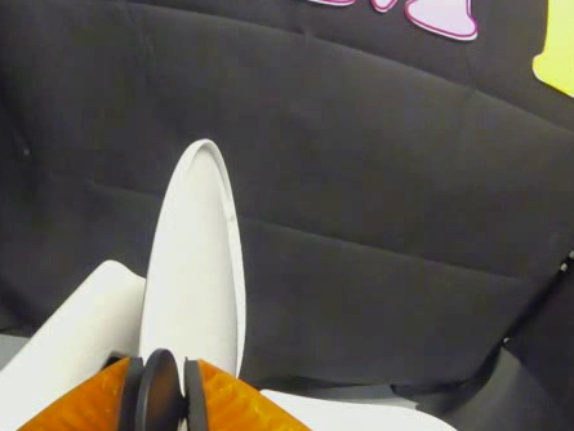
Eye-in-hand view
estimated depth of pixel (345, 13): 27.2 inches
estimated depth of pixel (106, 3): 25.6 inches
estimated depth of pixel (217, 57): 28.4 inches
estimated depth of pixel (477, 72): 29.0 inches
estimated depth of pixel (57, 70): 27.7 inches
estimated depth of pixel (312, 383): 45.4 inches
